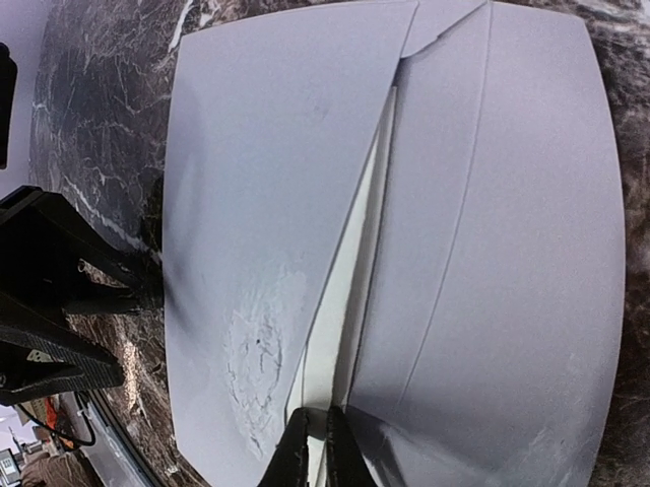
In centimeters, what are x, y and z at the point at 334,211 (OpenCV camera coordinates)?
(0.5, -0.8, 8.2)

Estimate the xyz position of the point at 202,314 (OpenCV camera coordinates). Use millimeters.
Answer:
(-42, 26, 124)

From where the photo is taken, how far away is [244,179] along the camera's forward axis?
0.100m

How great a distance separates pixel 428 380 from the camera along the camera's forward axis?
75 millimetres

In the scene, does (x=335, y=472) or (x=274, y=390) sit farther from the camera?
(x=274, y=390)

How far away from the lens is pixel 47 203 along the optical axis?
131 millimetres

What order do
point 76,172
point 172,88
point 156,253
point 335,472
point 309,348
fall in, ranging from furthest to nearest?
1. point 76,172
2. point 156,253
3. point 172,88
4. point 309,348
5. point 335,472

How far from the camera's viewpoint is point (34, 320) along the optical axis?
9.2cm

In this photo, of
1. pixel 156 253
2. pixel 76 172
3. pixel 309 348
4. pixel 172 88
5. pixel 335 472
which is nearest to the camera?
pixel 335 472

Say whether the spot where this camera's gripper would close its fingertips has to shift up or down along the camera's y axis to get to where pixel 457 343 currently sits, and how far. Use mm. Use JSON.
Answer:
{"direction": "up", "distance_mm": 30}

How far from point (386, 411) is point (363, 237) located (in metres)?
0.047

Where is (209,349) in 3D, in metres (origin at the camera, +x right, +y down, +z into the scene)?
(-0.040, 0.040, 0.125)

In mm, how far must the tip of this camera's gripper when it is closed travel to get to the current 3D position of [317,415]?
2

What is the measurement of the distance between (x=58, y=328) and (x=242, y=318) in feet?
0.222

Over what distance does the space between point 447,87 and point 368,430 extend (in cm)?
8.9

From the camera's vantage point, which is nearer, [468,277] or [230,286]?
[468,277]

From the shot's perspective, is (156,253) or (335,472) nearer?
(335,472)

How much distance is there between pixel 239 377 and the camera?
0.116 metres

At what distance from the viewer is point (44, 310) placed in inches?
5.44

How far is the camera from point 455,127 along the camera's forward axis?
6.3 cm

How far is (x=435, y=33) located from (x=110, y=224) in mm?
187

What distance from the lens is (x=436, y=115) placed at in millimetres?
65

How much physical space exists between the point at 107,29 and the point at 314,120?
0.182m

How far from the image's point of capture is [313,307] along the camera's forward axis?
0.295 feet

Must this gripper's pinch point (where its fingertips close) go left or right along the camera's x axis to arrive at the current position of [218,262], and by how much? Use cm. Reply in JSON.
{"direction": "left", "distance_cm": 3.2}

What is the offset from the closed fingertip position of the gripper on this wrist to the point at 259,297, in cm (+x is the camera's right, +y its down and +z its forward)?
(-1.7, -3.6, 0.9)

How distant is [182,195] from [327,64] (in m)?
0.073
